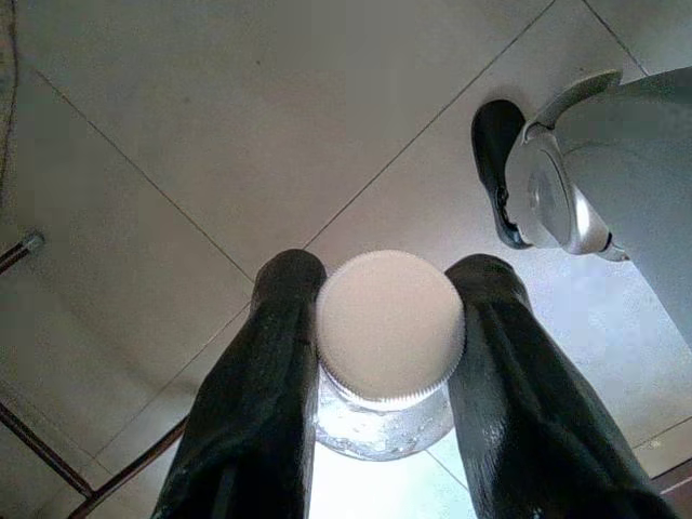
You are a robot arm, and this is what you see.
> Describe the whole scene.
Two black gripper fingers hold a clear container with a white ribbed lid above a pale tiled floor. A silver-grey object with a black handle is at the upper right, and thin dark metal rods are visible at the lower left.
> Next: depth of the surface at 234,48 minus depth of the surface at 361,413. A rough figure will do.
The surface at 234,48 sits 495 millimetres further back.
> need distance the surface at 389,306 to the ribbed white lid near 388,324
A rough figure will do.
I get 3 millimetres.
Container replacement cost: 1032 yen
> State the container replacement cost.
The container replacement cost is 1032 yen.
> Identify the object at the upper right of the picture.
It is a silver-grey object with a rounded metallic end and a black handle, which looks like a kettle.
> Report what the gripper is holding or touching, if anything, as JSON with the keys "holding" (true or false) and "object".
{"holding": true, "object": "clear container with a white ribbed lid"}
> Which sits further from the lens, the surface at 165,390 or the ribbed white lid near 388,324?
The surface at 165,390 is the farther one.
> I'd like to know which is nearer the camera: the surface at 389,306 or the surface at 613,47.
The surface at 389,306 is nearer the lens.
